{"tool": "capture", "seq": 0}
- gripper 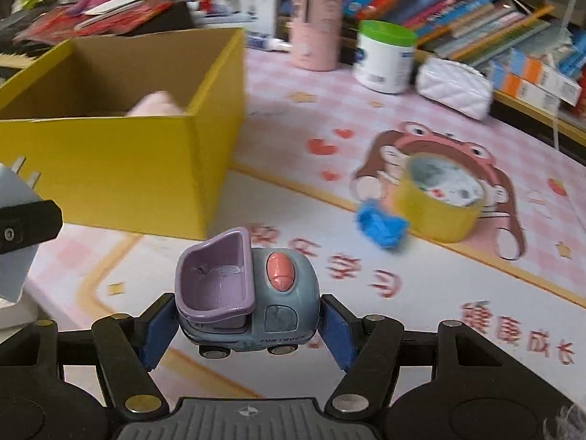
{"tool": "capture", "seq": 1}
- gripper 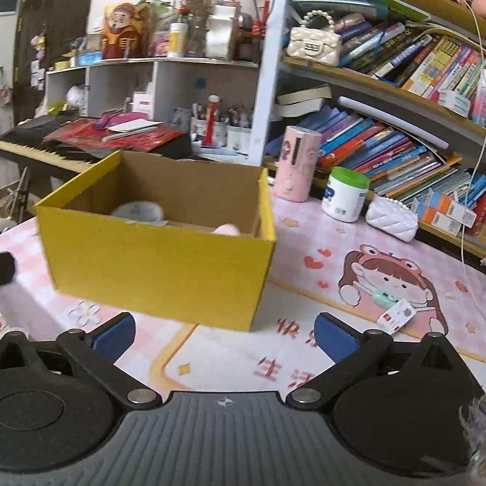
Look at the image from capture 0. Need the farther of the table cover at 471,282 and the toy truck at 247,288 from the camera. Probably the table cover.
